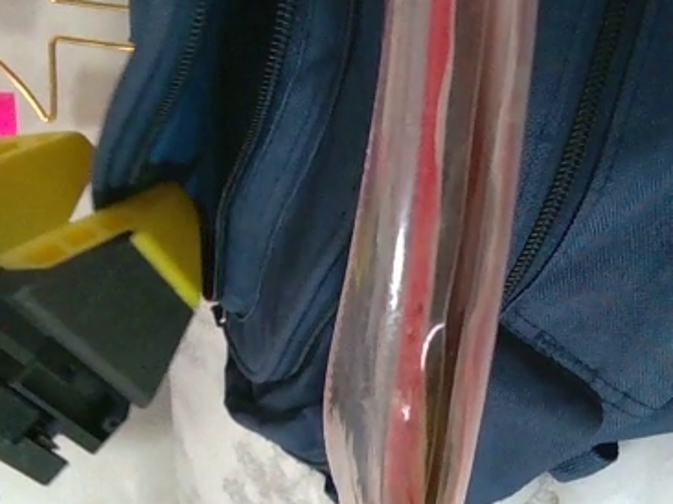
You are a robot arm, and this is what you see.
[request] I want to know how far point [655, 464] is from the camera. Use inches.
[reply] 8.8 inches
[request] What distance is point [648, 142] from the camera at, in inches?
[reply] 6.5 inches
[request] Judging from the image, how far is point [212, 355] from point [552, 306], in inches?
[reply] 19.5 inches
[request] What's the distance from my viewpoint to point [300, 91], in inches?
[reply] 7.1 inches
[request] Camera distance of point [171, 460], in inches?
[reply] 33.1 inches
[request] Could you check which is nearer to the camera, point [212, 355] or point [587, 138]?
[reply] point [587, 138]
